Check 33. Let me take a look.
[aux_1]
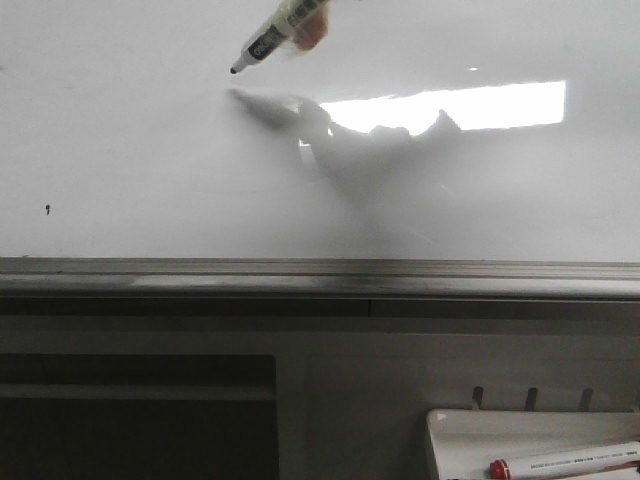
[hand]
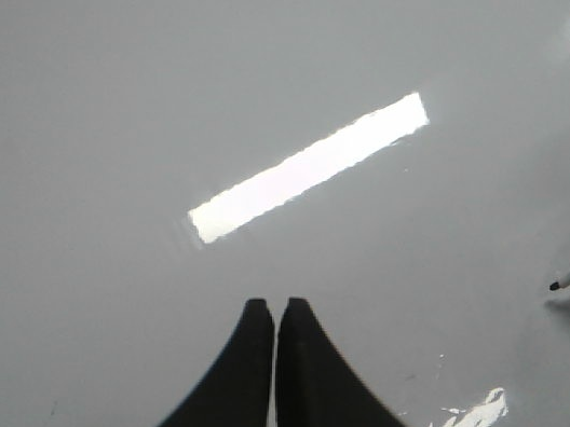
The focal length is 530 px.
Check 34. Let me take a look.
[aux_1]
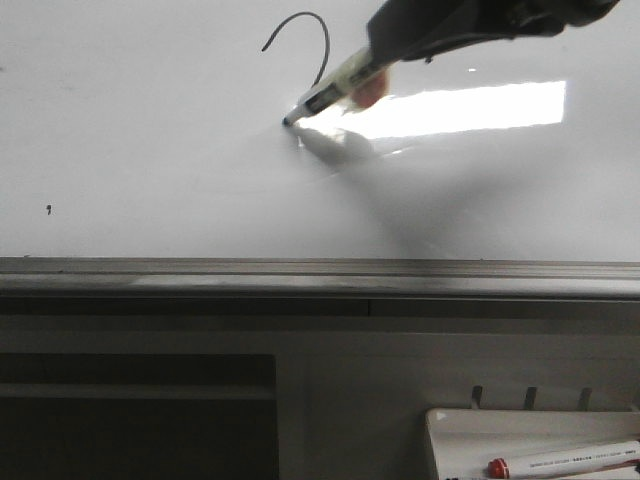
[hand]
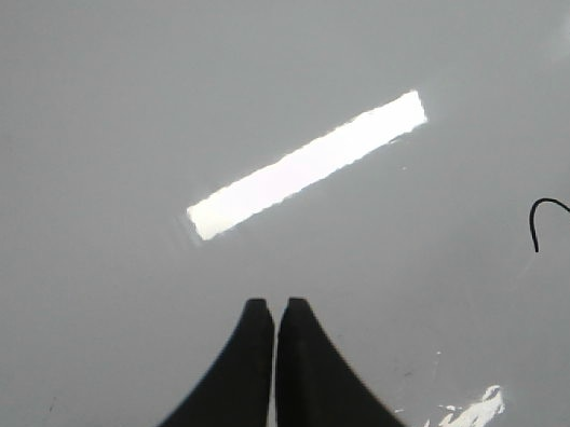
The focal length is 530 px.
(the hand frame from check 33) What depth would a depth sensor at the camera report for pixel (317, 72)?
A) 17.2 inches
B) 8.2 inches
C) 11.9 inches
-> A)
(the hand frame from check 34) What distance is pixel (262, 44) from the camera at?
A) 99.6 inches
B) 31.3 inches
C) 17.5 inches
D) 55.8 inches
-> C)
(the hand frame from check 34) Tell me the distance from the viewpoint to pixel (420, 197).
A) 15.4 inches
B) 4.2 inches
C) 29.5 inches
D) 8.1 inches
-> A)
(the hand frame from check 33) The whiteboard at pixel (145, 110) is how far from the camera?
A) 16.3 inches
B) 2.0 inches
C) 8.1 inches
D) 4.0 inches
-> A)
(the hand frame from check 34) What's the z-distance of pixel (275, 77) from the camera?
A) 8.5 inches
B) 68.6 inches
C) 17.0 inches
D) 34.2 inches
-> C)
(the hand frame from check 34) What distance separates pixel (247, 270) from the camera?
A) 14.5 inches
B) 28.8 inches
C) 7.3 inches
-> A)
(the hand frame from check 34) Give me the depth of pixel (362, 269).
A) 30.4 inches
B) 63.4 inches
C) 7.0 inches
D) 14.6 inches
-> D)
